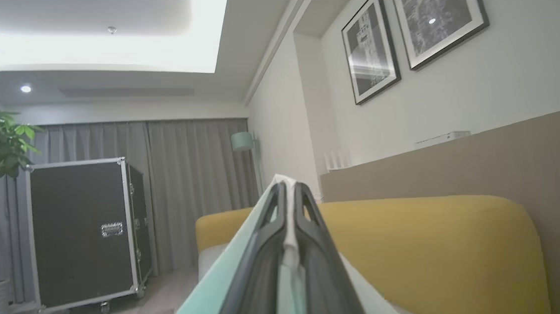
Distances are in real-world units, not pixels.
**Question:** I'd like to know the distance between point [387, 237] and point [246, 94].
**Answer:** 3.21 m.

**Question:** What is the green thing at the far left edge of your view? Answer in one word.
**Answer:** Plant

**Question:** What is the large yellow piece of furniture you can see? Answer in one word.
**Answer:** Sofa

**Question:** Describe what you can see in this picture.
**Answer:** A gripper holding a pale white and mint-green cloth is in front of a yellow sofa, in a room with a big black case, grey curtains, a potted plant and framed pictures on the wall.

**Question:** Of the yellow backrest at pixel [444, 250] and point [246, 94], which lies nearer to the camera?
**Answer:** The yellow backrest at pixel [444, 250].

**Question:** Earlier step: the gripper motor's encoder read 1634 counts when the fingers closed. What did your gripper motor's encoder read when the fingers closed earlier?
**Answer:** It read 1634 counts.

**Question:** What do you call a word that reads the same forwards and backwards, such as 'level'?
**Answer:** A word that reads the same in both directions is called a palindrome.

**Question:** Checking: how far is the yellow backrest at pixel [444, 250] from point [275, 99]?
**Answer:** 2.26 m.

